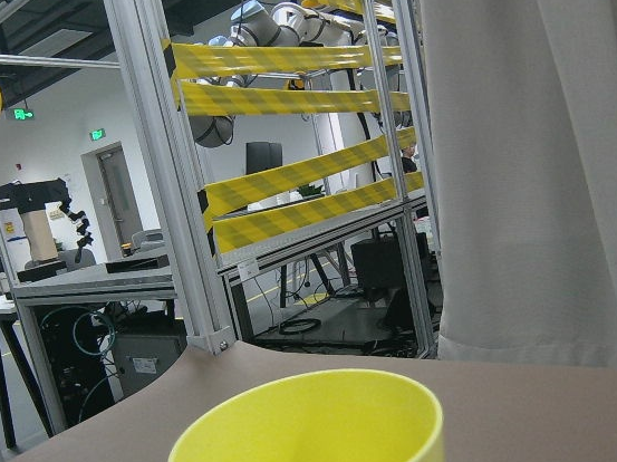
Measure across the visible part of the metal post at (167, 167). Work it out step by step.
Actual size: about 4.4 cm
Endpoints: (147, 172), (193, 161)
Size in the image = sqrt((193 - 147)^2 + (172 - 161)^2) = 47 px
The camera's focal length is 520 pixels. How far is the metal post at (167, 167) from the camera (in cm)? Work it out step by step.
Distance from the camera = focal length * actual size / size in the image = 520 * 4.4 / 47 = 48.7 cm
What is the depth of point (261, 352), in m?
0.502
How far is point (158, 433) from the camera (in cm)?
38.0
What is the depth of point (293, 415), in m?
0.182
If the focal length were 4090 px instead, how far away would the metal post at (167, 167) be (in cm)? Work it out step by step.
Distance from the camera = focal length * actual size / size in the image = 4090 * 4.4 / 47 = 382.9 cm
